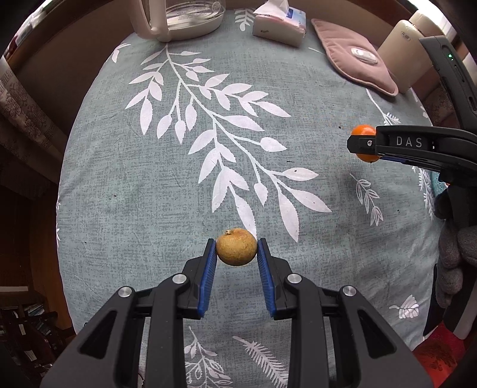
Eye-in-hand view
> Please work out how wide the small yellow-brown fruit at (237, 244) is. Answer in cm. Digits only.
2.6
> If I'm looking through this camera, how far away is the orange at (361, 129) (cm)? Digits only.
14.6
> Quick one: depth of the small yellow-brown fruit at (237, 244) (cm)? Digits only.
11.0
